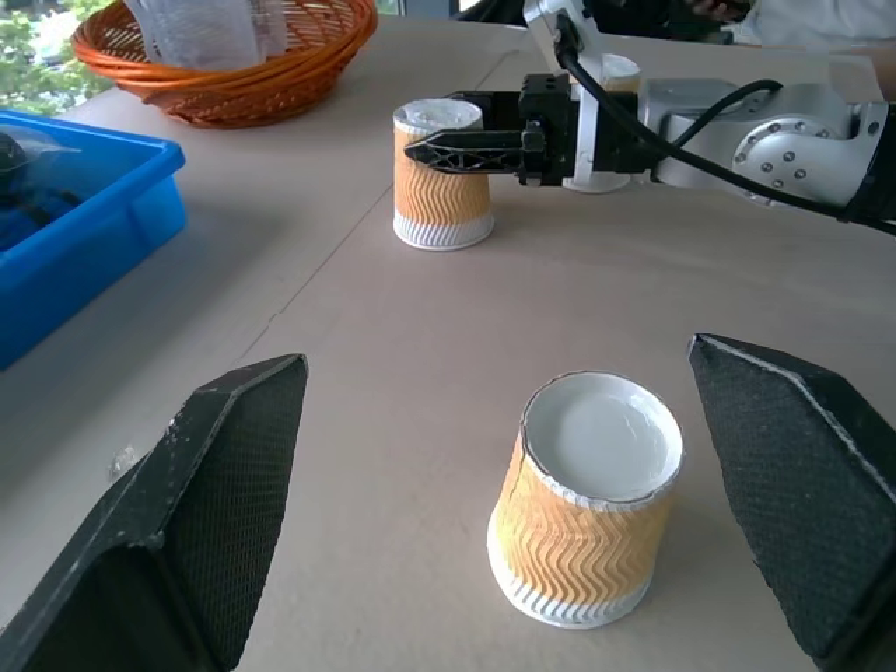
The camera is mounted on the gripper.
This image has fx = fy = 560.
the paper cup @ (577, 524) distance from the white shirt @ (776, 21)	107.7 cm.
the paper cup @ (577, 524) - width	5.7 cm.
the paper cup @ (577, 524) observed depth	18.1 cm.
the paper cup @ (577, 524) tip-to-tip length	10.0 cm.
